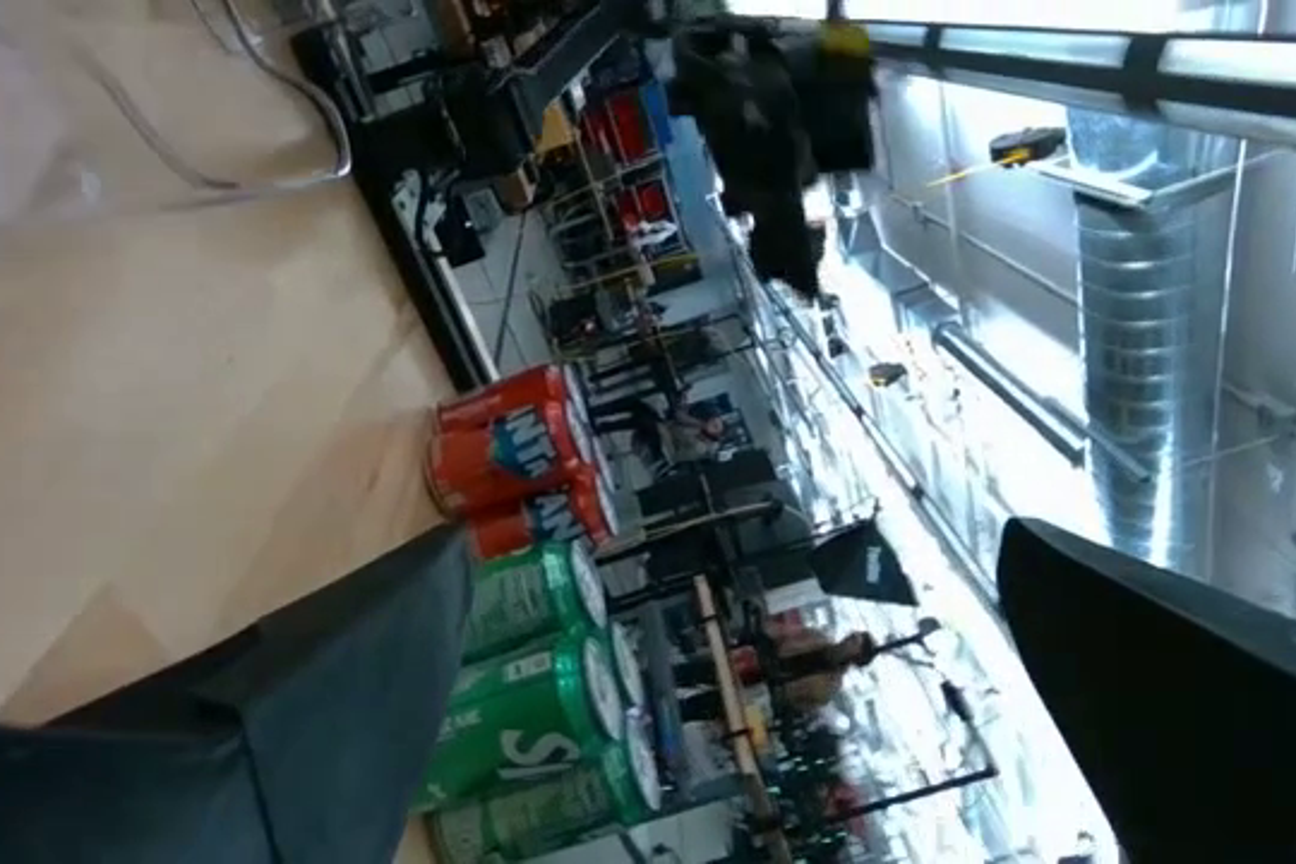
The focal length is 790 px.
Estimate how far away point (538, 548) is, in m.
0.480
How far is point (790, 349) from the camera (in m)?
5.082
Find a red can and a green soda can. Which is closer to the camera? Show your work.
Red can: pixel (510, 459), depth ~ 66.7 cm
Green soda can: pixel (531, 718), depth ~ 40.7 cm
Depths: 40.7 < 66.7
Answer: green soda can
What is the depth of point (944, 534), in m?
4.915
